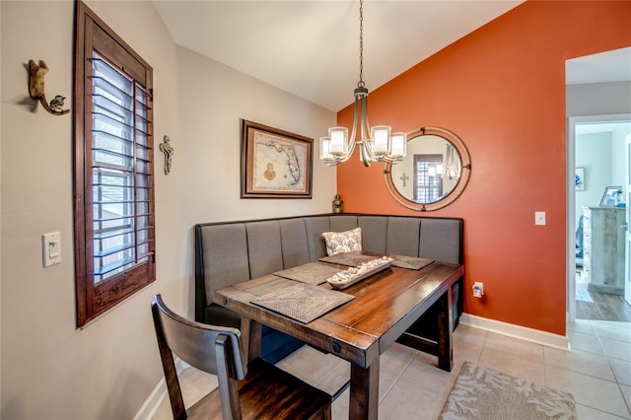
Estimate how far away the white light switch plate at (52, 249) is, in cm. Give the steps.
Endpoints: (51, 232), (52, 266)
Physical size: about 12.0 cm
Apparent size = sqrt((52 - 51)^2 + (266 - 232)^2) = 34 px
Focal length: about 280 px
Depth = focal length * physical size / apparent size = 280 * 12.0 / 34 = 98.8 cm
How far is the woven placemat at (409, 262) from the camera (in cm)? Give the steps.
Endpoints: (390, 256), (434, 261)
Physical size: about 35.4 cm
Apparent size = sqrt((434 - 390)^2 + (261 - 256)^2) = 44 px
Depth = focal length * physical size / apparent size = 280 * 35.4 / 44 = 225.3 cm
